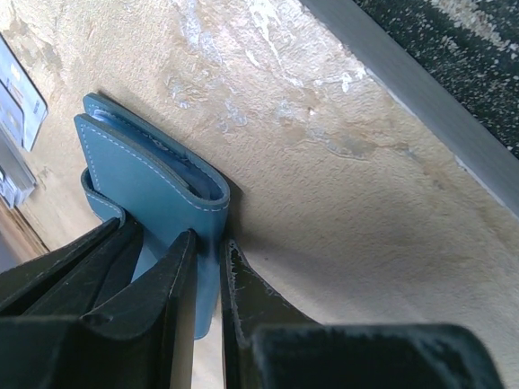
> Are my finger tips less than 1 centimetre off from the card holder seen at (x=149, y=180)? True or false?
false
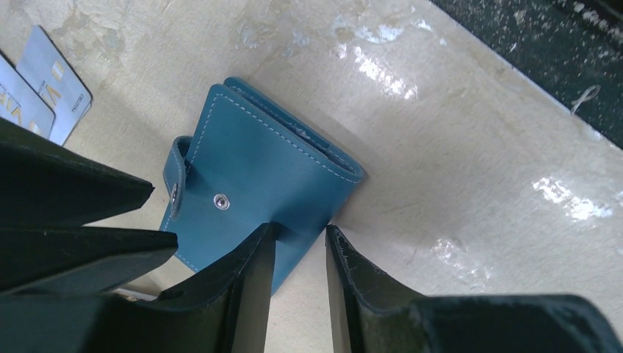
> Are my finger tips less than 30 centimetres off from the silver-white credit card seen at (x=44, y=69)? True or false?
true
